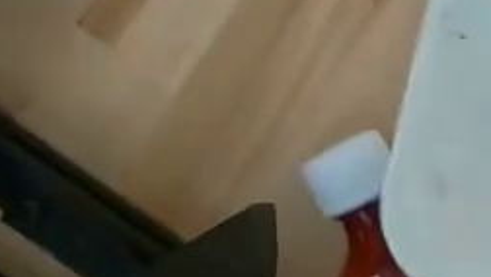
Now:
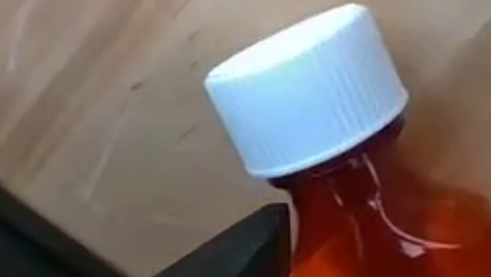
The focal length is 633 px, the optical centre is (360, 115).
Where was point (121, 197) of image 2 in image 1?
hidden
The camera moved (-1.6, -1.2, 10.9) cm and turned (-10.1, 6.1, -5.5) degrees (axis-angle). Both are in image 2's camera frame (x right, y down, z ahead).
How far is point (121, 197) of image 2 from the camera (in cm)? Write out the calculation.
Same point in image 1: hidden, so can't triangulate
Depth by eye ≈ 13.2 cm
